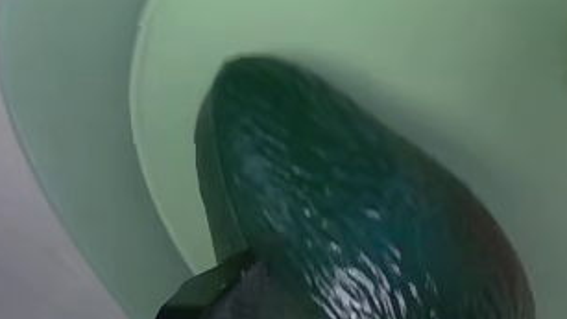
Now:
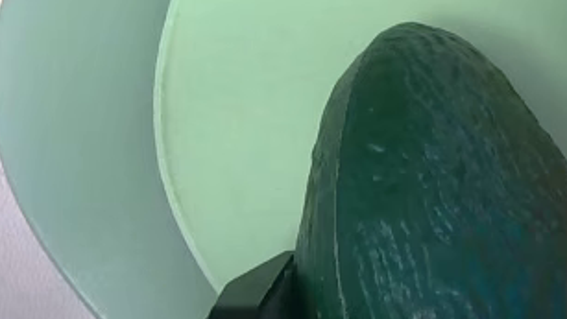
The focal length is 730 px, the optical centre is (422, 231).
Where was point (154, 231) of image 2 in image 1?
[110, 143]
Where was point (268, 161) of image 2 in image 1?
hidden
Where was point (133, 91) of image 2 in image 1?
[119, 24]
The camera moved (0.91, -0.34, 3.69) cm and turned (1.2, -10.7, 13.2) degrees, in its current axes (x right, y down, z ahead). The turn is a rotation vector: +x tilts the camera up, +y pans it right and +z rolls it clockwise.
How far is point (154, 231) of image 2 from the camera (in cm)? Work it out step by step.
Same point in image 1: (110, 143)
Lens distortion: small
Corrected for the turn = (110, 143) rotated by (-1.2, 10.7, -13.2) degrees = (251, 217)
Disparity in x = 251 − 154 = 97 px
Pixels from centre = 251 − 422 = -171 px
Depth = (focal length × move right − pixels from centre × move ahead) ÷ disparity = (730 × 0.91 − (-171) × 3.69) ÷ 97 = (664.3 − (-630.99)) ÷ 97 = 1295.29 ÷ 97 = 13.4 cm
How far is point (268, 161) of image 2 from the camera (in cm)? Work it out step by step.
Same point in image 1: hidden, so can't triangulate
Depth ≈ 13.8 cm
